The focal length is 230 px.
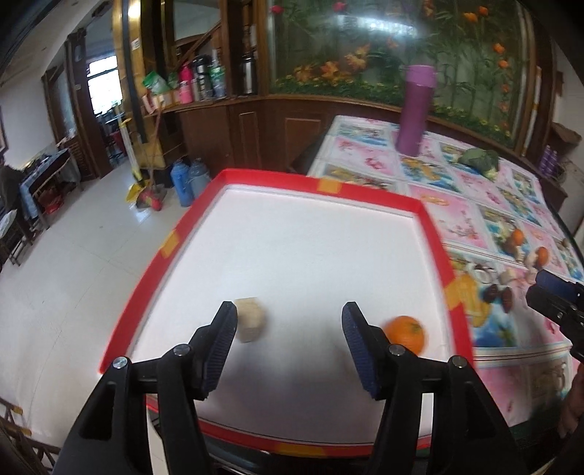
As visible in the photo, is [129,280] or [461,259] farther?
[129,280]

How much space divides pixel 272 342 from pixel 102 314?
4.633ft

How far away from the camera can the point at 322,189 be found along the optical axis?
0.270m

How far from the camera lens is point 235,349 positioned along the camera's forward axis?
145 mm

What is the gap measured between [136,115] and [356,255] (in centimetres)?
213.9

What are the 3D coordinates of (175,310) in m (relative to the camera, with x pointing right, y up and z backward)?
(-0.093, -0.051, -0.161)

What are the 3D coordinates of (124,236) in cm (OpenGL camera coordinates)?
(-129.3, 8.2, -141.8)

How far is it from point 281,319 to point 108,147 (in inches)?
158.76

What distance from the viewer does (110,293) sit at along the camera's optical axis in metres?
1.059

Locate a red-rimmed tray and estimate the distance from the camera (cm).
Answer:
(364, 192), 26.3 cm

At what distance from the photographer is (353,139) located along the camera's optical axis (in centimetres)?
46.9

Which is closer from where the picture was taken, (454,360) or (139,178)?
(454,360)

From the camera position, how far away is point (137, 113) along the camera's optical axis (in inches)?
53.07

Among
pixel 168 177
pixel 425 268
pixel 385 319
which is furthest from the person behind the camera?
pixel 168 177

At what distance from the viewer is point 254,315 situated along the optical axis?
14.0 cm

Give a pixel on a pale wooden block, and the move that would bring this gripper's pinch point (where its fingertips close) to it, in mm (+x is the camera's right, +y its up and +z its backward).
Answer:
(250, 322), offset (-25, -14, -7)

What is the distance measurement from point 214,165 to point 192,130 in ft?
1.052

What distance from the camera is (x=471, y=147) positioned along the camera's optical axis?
47.2 cm

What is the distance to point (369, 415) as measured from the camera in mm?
113
